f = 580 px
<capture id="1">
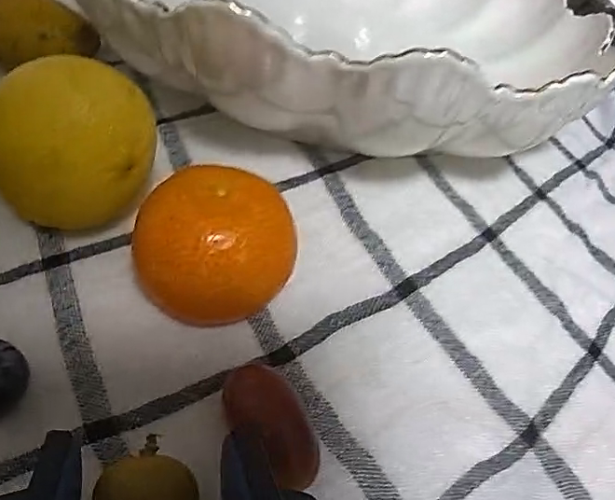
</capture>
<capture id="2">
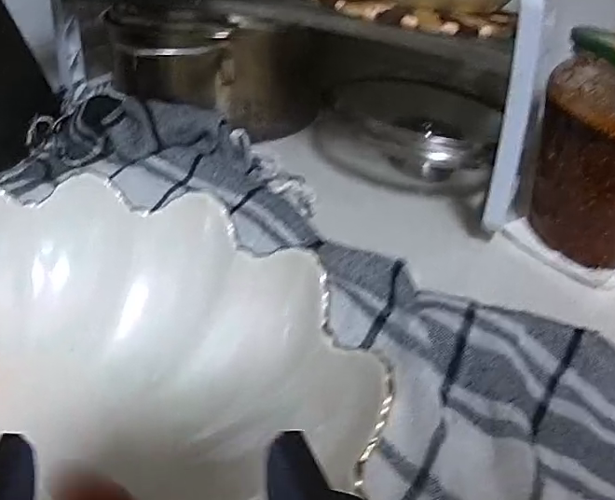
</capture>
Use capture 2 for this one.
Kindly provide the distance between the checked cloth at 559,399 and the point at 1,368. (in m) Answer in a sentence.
In the real scene, the checked cloth at 559,399 and the point at 1,368 are separated by 0.273 metres, point to point.
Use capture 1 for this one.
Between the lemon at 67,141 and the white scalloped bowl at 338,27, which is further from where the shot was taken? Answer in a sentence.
Between the white scalloped bowl at 338,27 and the lemon at 67,141, the greater distance from the camera belongs to the white scalloped bowl.
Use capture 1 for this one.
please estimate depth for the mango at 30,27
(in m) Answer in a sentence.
From where the picture was taken, the mango at 30,27 is about 0.228 metres away.
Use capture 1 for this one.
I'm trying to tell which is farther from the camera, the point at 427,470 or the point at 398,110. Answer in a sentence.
Out of the point at 427,470 and the point at 398,110, the one further from the camera is the point at 398,110.
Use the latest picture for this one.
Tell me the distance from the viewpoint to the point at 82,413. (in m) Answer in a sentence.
The point at 82,413 has a depth from the camera of 0.227 metres.
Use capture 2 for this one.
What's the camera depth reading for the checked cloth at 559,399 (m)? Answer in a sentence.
The camera sees the checked cloth at 559,399 at a depth of 0.264 metres.
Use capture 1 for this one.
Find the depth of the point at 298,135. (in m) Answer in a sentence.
Relative to the camera, the point at 298,135 sits at a depth of 0.217 metres.
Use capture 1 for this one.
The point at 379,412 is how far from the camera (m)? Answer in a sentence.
The point at 379,412 has a depth from the camera of 0.154 metres.
